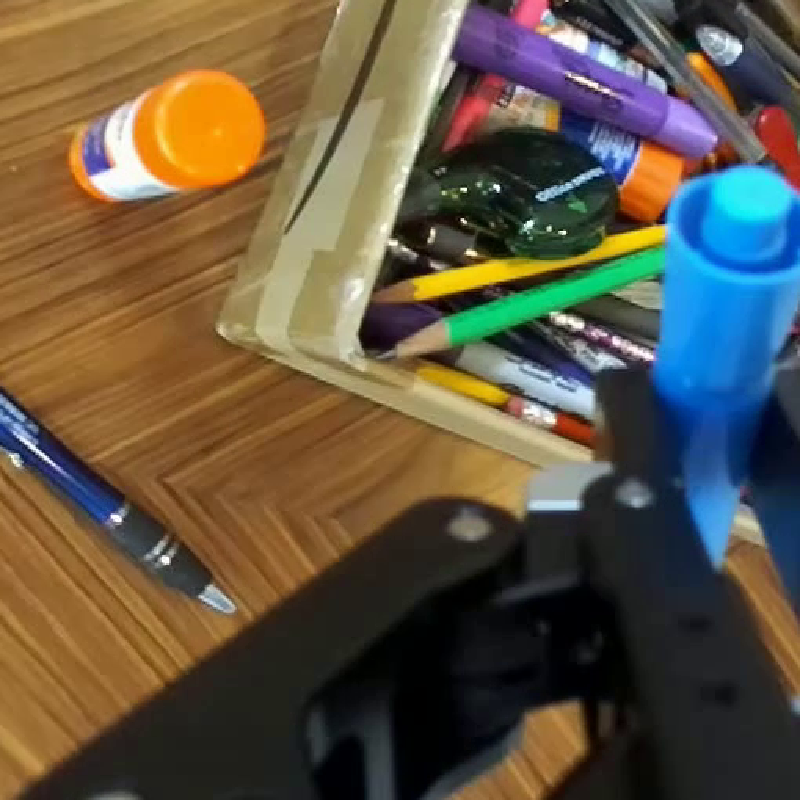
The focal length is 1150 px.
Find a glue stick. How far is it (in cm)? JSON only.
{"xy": [179, 140], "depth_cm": 26.9}
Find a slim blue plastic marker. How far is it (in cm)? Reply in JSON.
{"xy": [744, 247], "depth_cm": 13.6}
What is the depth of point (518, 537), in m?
0.123
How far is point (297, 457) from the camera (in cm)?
39.9
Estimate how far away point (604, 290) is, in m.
0.382
